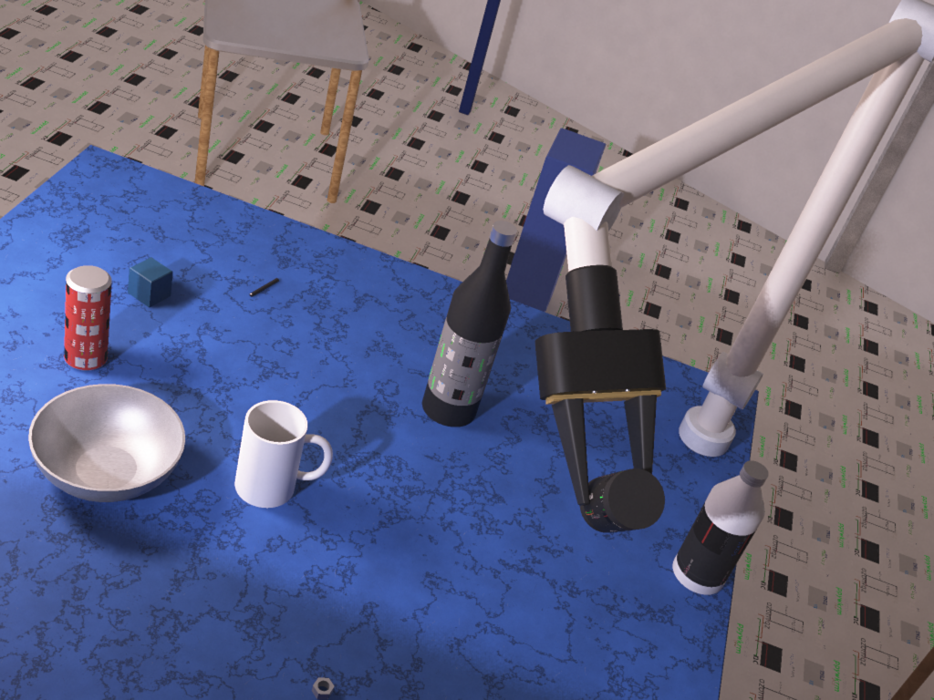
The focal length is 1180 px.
<question>How distant is the mug at 275,461 from the nut at 325,684? Report lengths in meters. Format: JSON</question>
<answer>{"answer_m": 0.26}</answer>
<question>How distant is the bottle at 624,501 from the spot at 96,416? Report lengths in meters. Format: JSON</question>
<answer>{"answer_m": 0.68}</answer>
<question>How distant is the spot at 313,262 from the spot at 729,533? Report lengths in meters. Format: JSON</question>
<answer>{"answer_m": 0.75}</answer>
<question>How distant is the spot at 524,326 from the spot at 83,390? Report lengths in meters. Format: JSON</question>
<answer>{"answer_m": 0.67}</answer>
<question>How distant is the spot at 897,464 from the spot at 495,349? Report lengths in meters. Format: JSON</question>
<answer>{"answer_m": 1.99}</answer>
